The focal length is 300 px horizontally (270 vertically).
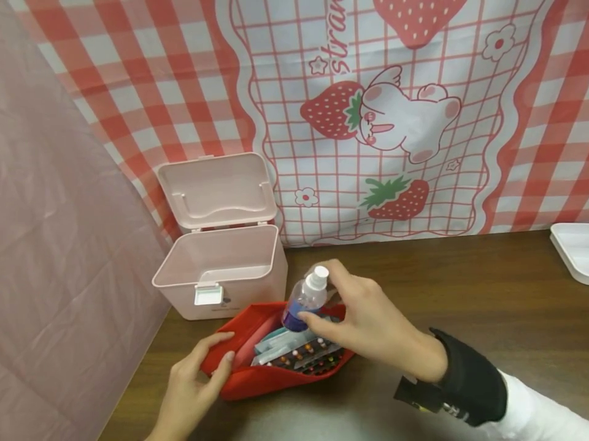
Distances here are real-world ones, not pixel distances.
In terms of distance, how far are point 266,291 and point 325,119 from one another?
0.339 metres

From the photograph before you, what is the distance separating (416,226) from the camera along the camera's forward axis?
0.655 meters

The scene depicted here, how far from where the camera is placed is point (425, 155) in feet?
1.648

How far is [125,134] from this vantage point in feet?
1.713

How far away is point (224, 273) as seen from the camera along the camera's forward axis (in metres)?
0.696

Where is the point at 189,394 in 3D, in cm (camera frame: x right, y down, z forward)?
(-12.2, 22.4, 35.1)

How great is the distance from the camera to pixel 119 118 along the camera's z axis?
506 mm

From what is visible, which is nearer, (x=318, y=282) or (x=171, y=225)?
(x=318, y=282)

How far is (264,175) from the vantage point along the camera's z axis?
0.584 m

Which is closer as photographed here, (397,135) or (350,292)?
(350,292)

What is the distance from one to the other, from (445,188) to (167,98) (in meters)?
0.550

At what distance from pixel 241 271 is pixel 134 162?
32.5 centimetres

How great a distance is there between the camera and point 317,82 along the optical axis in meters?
0.452

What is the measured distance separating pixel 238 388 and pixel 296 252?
37.4 cm

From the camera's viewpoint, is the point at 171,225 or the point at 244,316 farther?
the point at 171,225

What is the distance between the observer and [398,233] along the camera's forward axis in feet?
2.196

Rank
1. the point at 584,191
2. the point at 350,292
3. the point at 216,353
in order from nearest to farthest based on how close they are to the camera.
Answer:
1. the point at 350,292
2. the point at 216,353
3. the point at 584,191

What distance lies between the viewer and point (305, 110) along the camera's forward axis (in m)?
0.491

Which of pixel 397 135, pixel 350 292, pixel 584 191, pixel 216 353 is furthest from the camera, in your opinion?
pixel 584 191

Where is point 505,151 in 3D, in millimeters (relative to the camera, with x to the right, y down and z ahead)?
(372, -135, 514)

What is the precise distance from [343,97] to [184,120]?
11.31 inches

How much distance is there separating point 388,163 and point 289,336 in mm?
354

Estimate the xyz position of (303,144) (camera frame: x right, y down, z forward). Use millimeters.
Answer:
(17, -154, 542)
